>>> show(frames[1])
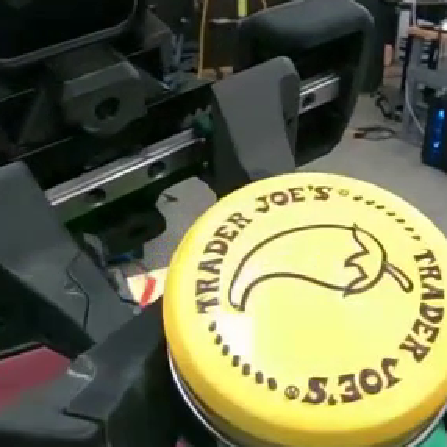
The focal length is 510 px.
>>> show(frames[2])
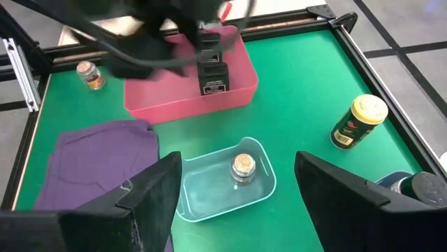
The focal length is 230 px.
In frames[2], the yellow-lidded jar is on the right.
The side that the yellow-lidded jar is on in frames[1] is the right.
